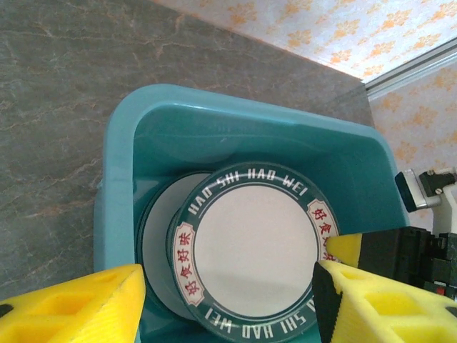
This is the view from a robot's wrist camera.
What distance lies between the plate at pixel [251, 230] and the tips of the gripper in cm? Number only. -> 20
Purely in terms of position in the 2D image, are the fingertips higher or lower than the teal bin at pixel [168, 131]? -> lower
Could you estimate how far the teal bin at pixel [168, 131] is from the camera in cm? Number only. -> 22
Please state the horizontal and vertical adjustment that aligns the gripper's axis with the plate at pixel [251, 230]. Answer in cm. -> right: 2 and down: 11
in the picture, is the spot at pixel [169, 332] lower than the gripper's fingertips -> yes
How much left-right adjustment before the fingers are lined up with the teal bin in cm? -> left: 5
